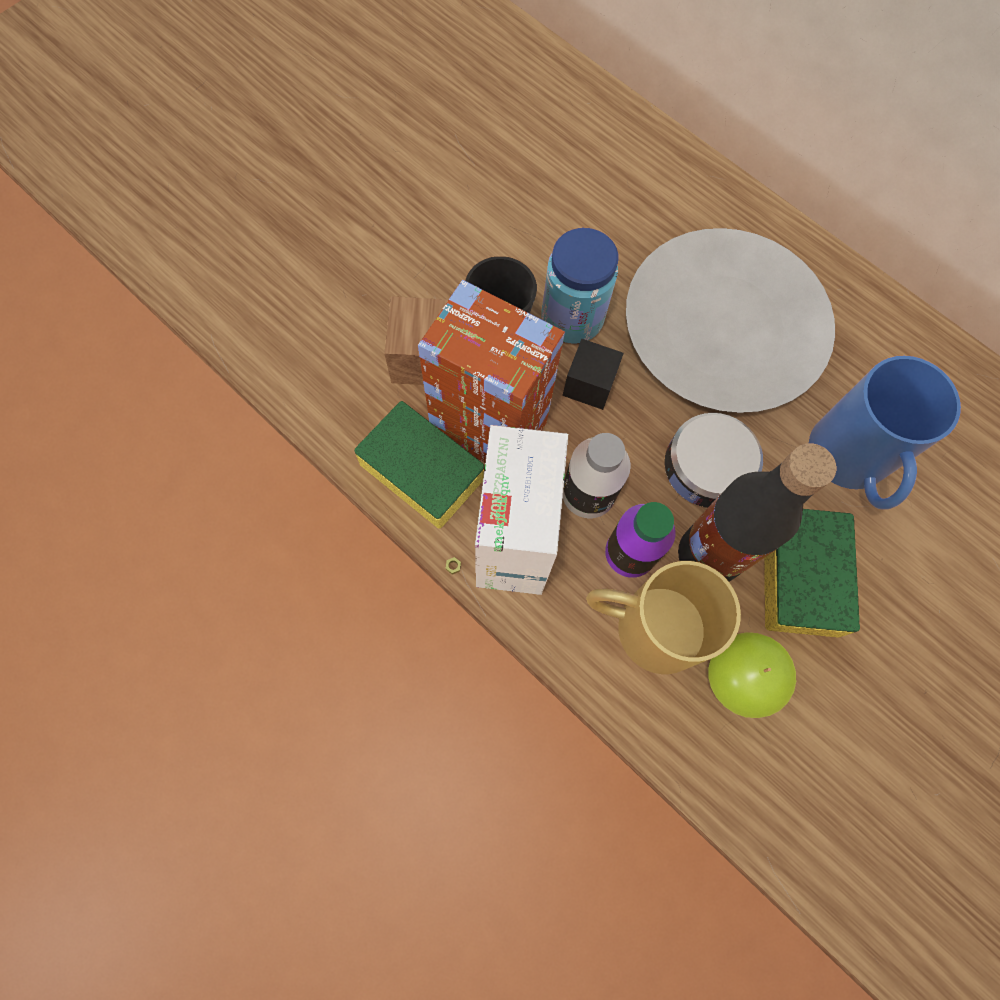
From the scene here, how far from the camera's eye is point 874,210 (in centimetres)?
90.7

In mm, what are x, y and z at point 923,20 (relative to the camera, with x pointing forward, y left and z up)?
(723, -395, 447)

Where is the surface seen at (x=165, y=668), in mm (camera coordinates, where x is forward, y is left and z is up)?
(1517, 654, -330)

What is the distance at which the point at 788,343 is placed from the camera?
779 mm

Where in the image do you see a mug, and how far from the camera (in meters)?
(901, 409), 0.714 meters

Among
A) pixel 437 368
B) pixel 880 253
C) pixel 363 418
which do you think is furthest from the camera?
pixel 880 253

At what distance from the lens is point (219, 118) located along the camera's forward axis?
856mm

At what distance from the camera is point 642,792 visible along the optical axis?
146.7 centimetres

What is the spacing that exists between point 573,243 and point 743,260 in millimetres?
219

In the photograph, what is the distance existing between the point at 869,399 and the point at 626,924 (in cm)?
109.6

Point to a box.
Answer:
[520, 509]

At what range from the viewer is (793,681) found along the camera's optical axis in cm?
62.7

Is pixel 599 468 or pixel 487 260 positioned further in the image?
pixel 487 260

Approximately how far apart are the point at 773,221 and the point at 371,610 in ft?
3.458

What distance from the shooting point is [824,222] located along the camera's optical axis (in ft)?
3.184

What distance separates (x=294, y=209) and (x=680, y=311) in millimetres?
419

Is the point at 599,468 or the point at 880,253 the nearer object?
the point at 599,468

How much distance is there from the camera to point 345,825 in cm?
143.6

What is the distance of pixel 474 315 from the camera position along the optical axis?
59.1 centimetres
